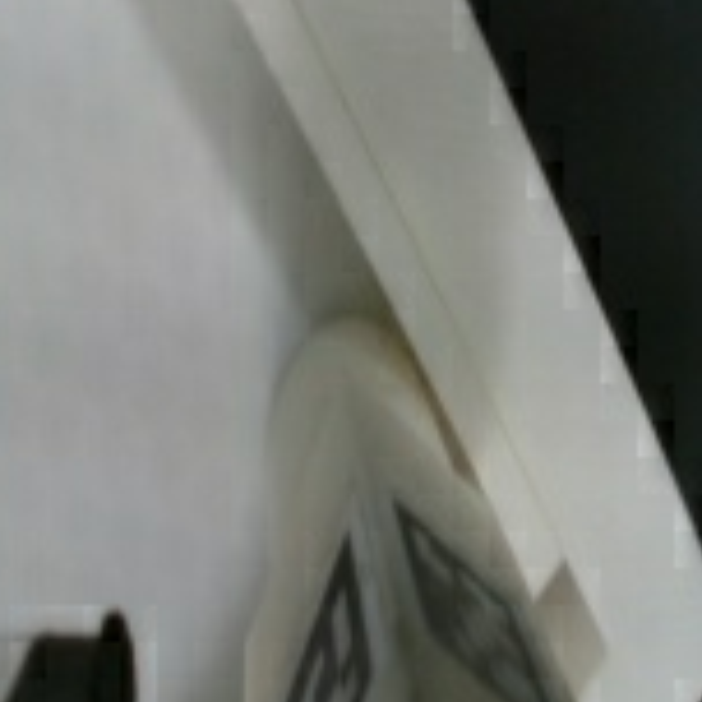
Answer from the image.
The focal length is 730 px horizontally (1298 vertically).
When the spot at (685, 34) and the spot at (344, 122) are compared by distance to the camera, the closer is the spot at (344, 122).
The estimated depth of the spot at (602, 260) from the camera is 0.152 m.
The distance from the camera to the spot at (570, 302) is 0.121 m.
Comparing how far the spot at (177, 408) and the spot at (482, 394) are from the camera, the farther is the spot at (177, 408).
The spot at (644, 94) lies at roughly 0.147 m from the camera.
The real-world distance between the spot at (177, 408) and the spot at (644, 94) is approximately 0.101 m.
